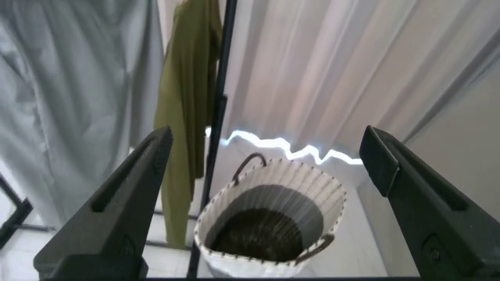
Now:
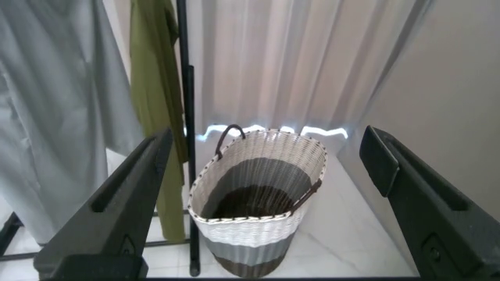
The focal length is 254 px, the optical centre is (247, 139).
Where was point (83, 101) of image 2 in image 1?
[113, 108]
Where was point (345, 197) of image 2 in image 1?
[357, 236]
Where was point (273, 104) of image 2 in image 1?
[302, 122]
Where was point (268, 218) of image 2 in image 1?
[270, 265]
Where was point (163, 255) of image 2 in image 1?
[163, 258]
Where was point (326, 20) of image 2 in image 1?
[378, 50]
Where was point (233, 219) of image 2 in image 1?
[236, 258]
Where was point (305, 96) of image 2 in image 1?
[338, 121]
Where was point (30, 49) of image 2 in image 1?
[71, 58]
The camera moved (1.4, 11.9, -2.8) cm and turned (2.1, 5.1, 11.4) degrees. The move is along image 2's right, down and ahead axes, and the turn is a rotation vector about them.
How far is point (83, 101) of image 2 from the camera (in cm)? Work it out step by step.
Match in image 1: (113, 108)
Lens distortion: small
With the camera's turn undone = (113, 108) rotated by (-2.1, -5.1, -11.4) degrees = (80, 147)
Shift in y = 147 - 101 = 46 px
Pixels from centre = 147 - 139 = 8 px
Depth = (focal length * move down - pixels from centre * move ahead) / shift = (254 * 11.9 - 8 * (-2.8)) / 46 = (3022.6 - (-22.4)) / 46 = 3045 / 46 = 66.2 cm
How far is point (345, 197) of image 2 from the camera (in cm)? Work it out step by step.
Match in image 1: (357, 236)
Lens distortion: small
With the camera's turn undone = (357, 236) rotated by (-2.1, -5.1, -11.4) degrees = (350, 222)
Shift in y = 222 - 197 = 25 px
Pixels from centre = 222 - 139 = 83 px
Depth = (focal length * move down - pixels from centre * move ahead) / shift = (254 * 11.9 - 83 * (-2.8)) / 25 = (3022.6 - (-232.4)) / 25 = 3255 / 25 = 130.2 cm
